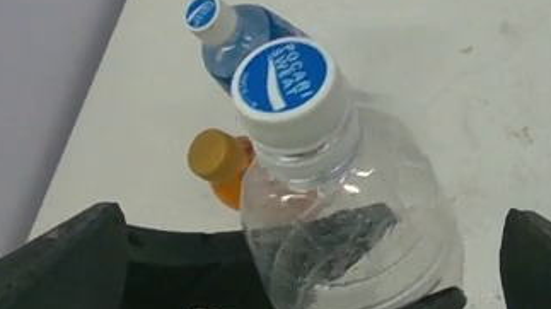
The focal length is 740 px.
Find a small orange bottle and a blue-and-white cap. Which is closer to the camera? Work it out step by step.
Small orange bottle: pixel (222, 152), depth ~ 57.3 cm
Blue-and-white cap: pixel (287, 84), depth ~ 19.6 cm
Comparison: 19.6 < 57.3
Closer to the camera: blue-and-white cap
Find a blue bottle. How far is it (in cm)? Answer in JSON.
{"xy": [237, 28], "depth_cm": 52.2}
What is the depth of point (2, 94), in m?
0.796
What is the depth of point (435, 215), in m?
0.255
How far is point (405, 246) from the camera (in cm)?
24.7
